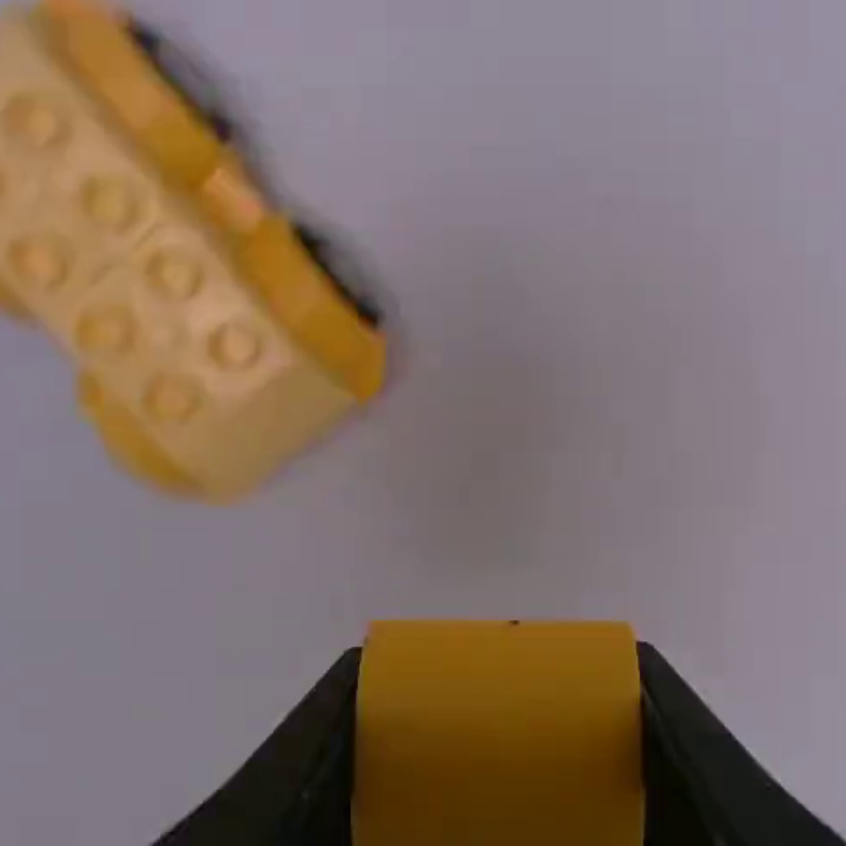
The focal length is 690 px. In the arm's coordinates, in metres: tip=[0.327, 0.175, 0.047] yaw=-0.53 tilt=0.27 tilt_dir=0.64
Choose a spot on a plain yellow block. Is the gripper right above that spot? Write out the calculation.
Plain yellow block: at (499, 742)
Spot straight below the gripper: (506, 684)
Offset right in the picture ≈ -0.002 m
Offset up in the picture ≈ 0.003 m
Picture right, in the arm's axes = (cos(yaw), sin(yaw)) = (cos(-0.53), sin(-0.53)) = (0.863, -0.506)
Picture up, in the arm's axes = (-sin(yaw), cos(yaw)) = (0.506, 0.863)
Move = offset right × picture right + offset up × picture up = -0.002 × (0.863, -0.506) + 0.003 × (0.506, 0.863) = (0.000, 0.004) m
New position = tip + move = (0.327, 0.175) + (0.000, 0.004) = (0.327, 0.179) m
Length of the move = √(0.000² + 0.004²) = 0.004 m
Lined up (within 0.02 m)? 0.004 < 0.02, so yes
